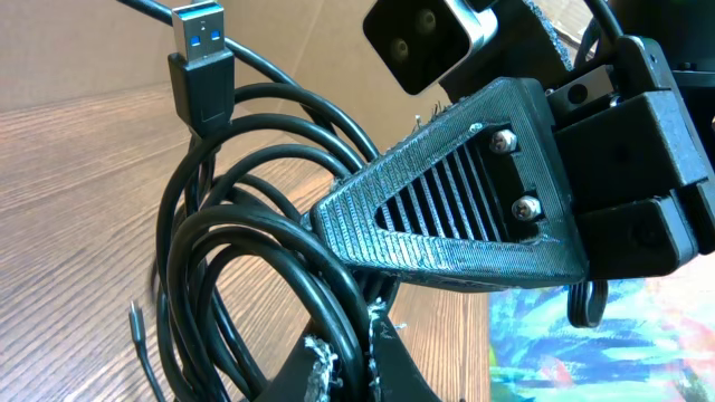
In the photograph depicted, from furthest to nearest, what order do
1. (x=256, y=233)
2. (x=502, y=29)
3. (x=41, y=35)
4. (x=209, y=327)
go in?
1. (x=41, y=35)
2. (x=502, y=29)
3. (x=209, y=327)
4. (x=256, y=233)

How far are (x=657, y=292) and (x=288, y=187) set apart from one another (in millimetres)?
795

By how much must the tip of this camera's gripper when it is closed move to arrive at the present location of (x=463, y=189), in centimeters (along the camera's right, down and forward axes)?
(3.0, -3.7, 0.7)

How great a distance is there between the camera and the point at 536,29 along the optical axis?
127 mm

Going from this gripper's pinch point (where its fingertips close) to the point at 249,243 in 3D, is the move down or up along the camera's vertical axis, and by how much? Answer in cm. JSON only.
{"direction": "up", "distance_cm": 2.3}

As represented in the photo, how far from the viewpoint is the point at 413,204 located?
9.5 cm

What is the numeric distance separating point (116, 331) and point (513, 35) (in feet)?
1.376

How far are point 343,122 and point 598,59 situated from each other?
80mm

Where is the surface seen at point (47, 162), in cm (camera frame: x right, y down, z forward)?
(-40.7, -5.1, 47.0)

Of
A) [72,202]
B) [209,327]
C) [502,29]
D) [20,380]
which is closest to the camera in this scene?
[209,327]

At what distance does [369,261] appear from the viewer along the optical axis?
8.8cm

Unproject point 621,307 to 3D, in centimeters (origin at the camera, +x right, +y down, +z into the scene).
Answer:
(58.2, 23.5, 79.4)

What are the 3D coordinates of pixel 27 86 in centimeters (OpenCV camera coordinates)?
(-46.9, -16.3, 51.0)

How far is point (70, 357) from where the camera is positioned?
0.324 meters

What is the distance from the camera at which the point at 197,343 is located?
11.0 centimetres

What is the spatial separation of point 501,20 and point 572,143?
5.5 cm

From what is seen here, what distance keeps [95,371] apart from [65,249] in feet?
0.491

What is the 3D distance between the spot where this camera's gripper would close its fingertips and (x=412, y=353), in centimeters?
46.3

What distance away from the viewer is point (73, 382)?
1.024 feet

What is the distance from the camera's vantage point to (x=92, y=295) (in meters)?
0.373

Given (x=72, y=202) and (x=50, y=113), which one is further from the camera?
(x=50, y=113)

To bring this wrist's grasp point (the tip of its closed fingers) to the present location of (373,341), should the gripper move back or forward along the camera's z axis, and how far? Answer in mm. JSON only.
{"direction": "back", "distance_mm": 20}

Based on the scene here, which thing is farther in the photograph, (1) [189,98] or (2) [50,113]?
(2) [50,113]

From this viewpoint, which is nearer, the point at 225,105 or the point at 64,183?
the point at 225,105

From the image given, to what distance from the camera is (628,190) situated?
10.0 cm

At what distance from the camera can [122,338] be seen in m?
0.355
